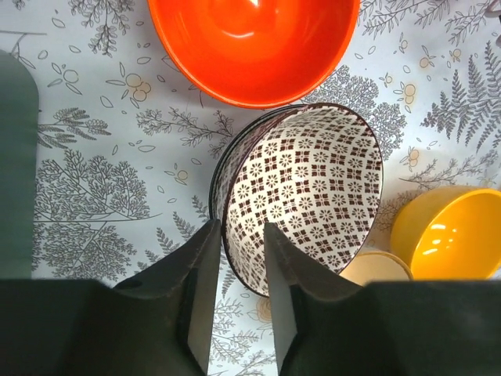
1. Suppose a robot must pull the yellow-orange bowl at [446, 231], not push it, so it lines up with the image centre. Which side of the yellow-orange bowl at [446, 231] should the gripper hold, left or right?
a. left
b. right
a. left
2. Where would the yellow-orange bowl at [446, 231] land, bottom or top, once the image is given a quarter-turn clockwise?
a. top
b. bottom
b. bottom
